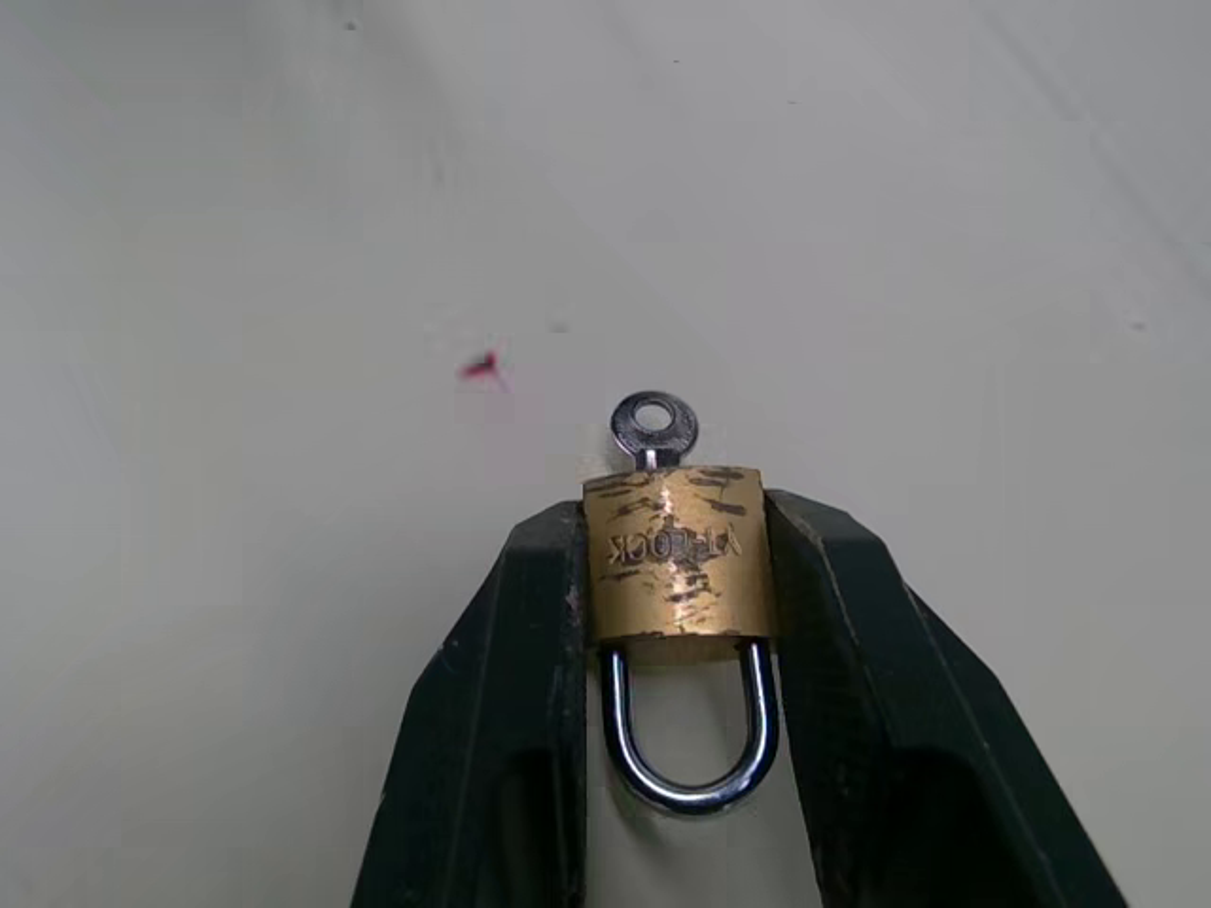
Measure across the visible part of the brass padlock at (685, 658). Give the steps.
True span: about 5.7 cm
Edges: (667, 394), (697, 815)
Apparent span = sqrt((697 - 667)^2 + (815 - 394)^2) = 422 px
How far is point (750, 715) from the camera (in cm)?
8.9
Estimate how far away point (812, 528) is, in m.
0.084
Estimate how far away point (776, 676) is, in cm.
9.5
